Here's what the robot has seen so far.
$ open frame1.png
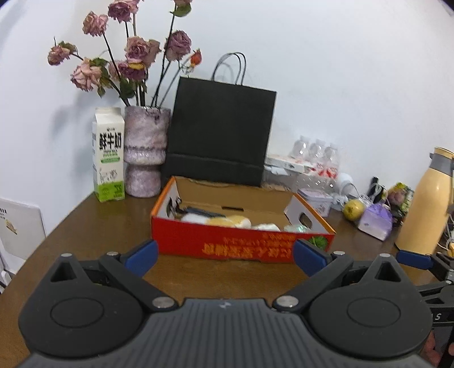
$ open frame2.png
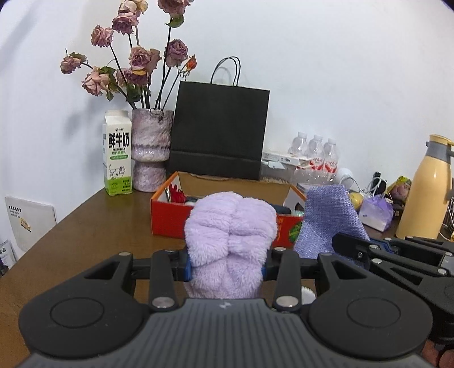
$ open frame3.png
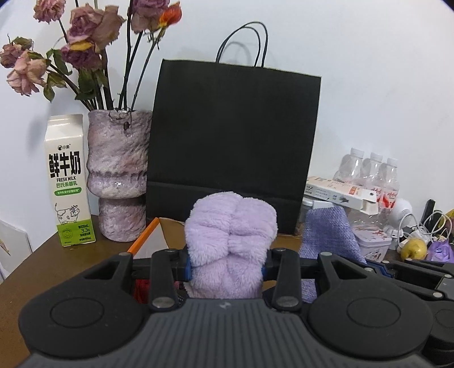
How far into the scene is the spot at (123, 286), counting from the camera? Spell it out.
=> Three inches.
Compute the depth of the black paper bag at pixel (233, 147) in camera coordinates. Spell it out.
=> Twelve inches.
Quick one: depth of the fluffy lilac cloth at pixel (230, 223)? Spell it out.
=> Five inches.
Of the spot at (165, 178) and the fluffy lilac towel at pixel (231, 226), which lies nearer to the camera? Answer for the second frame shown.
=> The fluffy lilac towel at pixel (231, 226).
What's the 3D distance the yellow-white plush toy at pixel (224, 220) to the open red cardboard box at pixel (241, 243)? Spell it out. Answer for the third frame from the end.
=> Two inches.
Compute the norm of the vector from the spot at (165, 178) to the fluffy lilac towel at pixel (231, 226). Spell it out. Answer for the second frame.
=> Twenty-one inches.
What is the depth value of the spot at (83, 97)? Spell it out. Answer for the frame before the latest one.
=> Twenty-three inches.
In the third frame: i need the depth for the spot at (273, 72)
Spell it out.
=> Eleven inches.
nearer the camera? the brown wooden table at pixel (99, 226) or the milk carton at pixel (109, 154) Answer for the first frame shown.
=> The brown wooden table.
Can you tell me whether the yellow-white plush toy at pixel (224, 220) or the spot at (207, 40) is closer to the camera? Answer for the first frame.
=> The yellow-white plush toy at pixel (224, 220).
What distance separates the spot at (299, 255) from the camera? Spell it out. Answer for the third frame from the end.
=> Five inches.
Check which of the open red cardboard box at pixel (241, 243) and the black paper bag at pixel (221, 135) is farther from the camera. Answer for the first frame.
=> The black paper bag.
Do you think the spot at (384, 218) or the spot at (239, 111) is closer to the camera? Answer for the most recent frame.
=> The spot at (239, 111).
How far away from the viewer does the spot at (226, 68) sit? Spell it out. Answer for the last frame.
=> Eleven inches.
